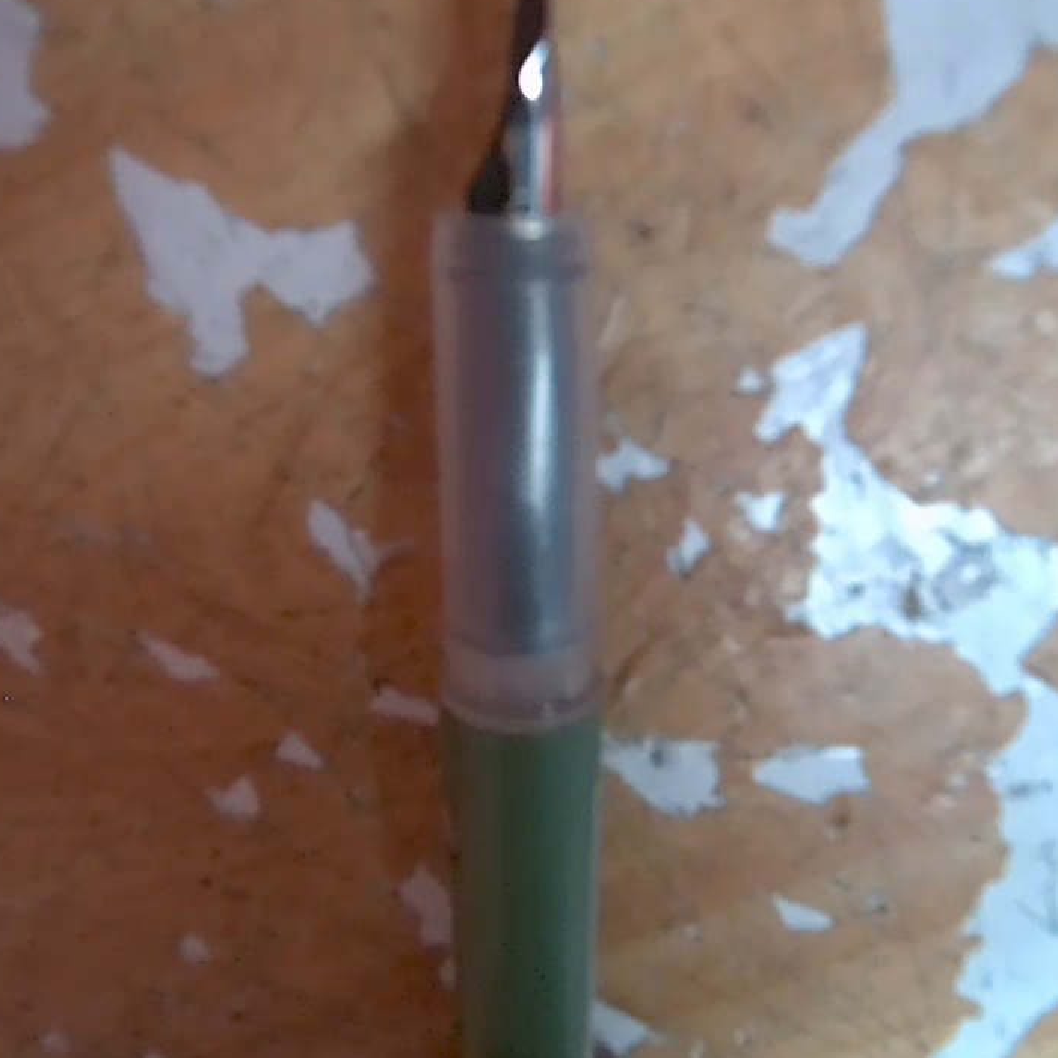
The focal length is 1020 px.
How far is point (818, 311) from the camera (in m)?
0.07
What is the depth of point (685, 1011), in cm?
9.1
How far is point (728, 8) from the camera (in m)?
0.06
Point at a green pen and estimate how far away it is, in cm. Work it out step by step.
Pixel: (501, 809)
Edges: (444, 698), (598, 694)
Span in the image = √((598 − 444)² + (698 − 694)²) = 154 px
Actual span ≈ 1.1 cm
Depth = focal length × actual span ÷ span in the image = 1020 × 1.1 ÷ 154 = 7.3 cm
